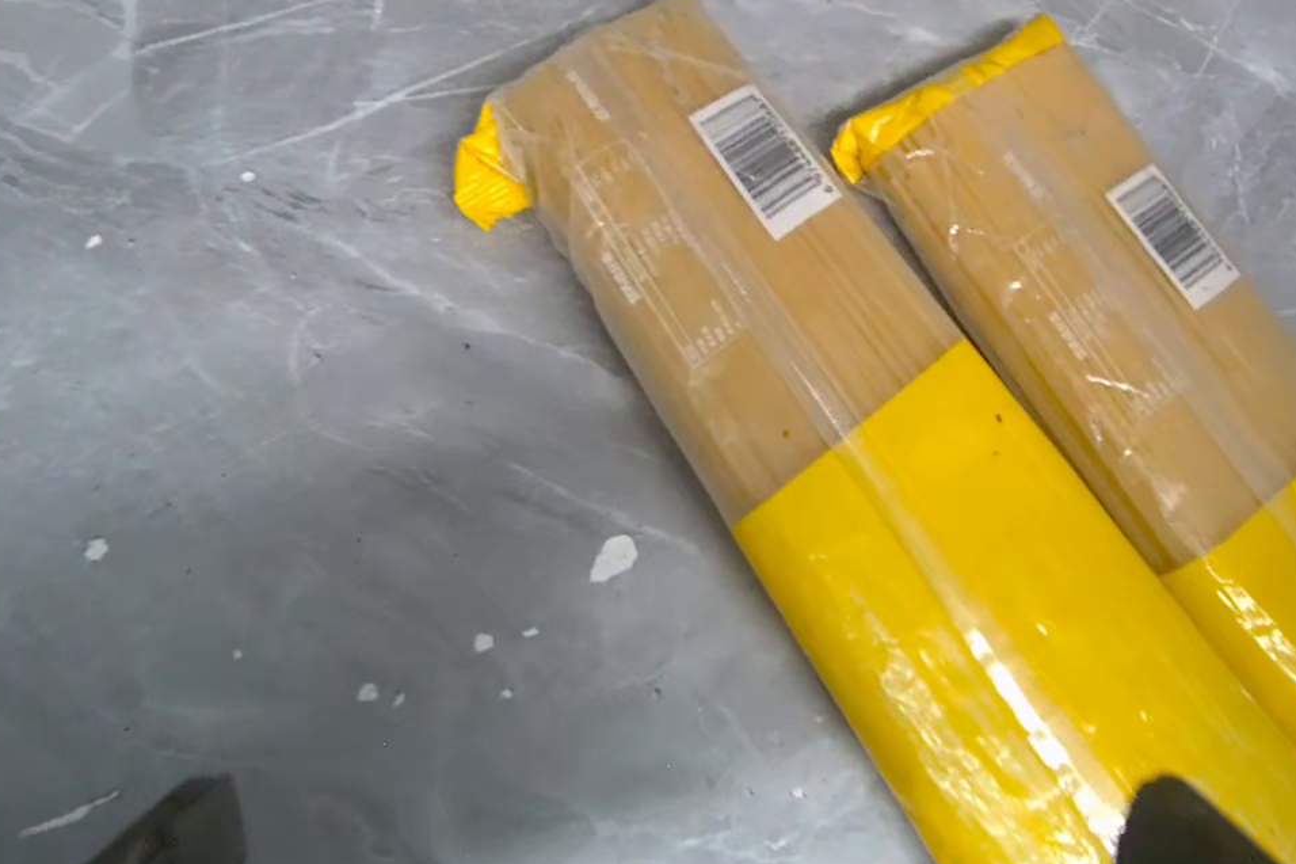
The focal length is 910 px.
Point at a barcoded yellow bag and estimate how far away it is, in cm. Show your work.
Location: (1007, 657)
Edges: (787, 622), (1047, 440)
Size in the image = √((1047 - 787)² + (622 - 440)²) = 317 px
Physical size ≈ 7.7 cm
Distance from the camera = focal length × physical size / size in the image = 910 × 7.7 / 317 = 22.1 cm
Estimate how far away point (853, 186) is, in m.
0.279
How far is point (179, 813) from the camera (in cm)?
8.8
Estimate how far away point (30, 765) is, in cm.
19.5
